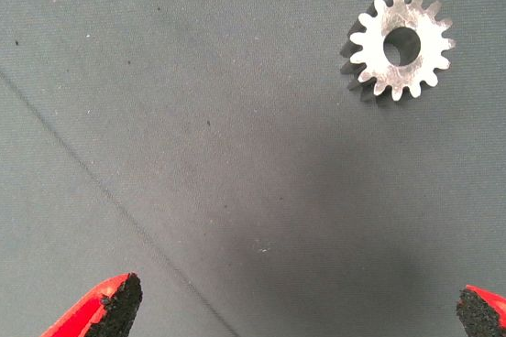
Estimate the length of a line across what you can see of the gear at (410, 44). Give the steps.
Real span ≈ 3.7 cm
Endpoints: (361, 46), (455, 43)
Span in the image = √((455 − 361)² + (46 − 43)²) = 94 px
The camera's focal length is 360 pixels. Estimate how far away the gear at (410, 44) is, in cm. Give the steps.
Distance = focal length × real span ÷ span in the image = 360 × 3.7 ÷ 94 = 14.2 cm
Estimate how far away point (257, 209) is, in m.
0.182
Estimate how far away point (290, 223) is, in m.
0.182
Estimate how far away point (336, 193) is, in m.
0.179
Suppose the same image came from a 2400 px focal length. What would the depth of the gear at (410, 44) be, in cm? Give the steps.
Distance = focal length × real span ÷ span in the image = 2400 × 3.7 ÷ 94 = 94.5 cm
